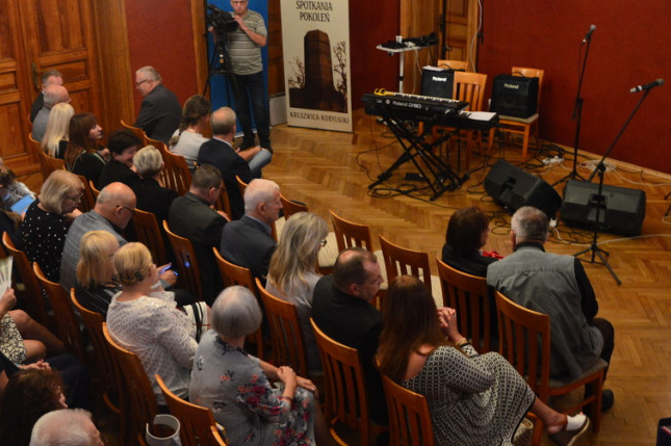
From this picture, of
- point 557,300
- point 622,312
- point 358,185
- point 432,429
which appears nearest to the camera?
point 432,429

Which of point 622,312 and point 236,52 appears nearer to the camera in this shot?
point 622,312

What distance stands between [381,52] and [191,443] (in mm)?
7475

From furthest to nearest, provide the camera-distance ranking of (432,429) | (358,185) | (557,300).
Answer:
1. (358,185)
2. (557,300)
3. (432,429)

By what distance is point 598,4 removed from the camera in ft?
26.3

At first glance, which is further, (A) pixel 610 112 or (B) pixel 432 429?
(A) pixel 610 112

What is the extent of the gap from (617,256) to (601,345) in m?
2.37

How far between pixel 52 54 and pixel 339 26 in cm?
296

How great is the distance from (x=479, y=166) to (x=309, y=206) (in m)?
1.94

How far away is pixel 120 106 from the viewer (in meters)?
8.27

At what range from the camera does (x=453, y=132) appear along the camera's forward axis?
7865mm

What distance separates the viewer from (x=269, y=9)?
9.49 metres

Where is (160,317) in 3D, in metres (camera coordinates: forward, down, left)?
(3.53, 0.40, 0.73)

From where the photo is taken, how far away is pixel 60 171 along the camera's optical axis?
464 cm

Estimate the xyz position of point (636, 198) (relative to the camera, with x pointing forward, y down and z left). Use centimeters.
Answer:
(660, -19, -231)

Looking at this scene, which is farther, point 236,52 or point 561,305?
point 236,52

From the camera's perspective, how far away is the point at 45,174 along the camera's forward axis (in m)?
6.34

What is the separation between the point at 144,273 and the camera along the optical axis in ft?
11.8

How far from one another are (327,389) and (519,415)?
85 cm

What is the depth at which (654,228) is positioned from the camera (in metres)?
6.83

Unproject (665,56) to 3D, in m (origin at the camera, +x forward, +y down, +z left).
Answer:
(7.63, -1.49, -2.94)

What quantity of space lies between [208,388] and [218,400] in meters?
0.06

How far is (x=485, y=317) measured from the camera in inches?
162
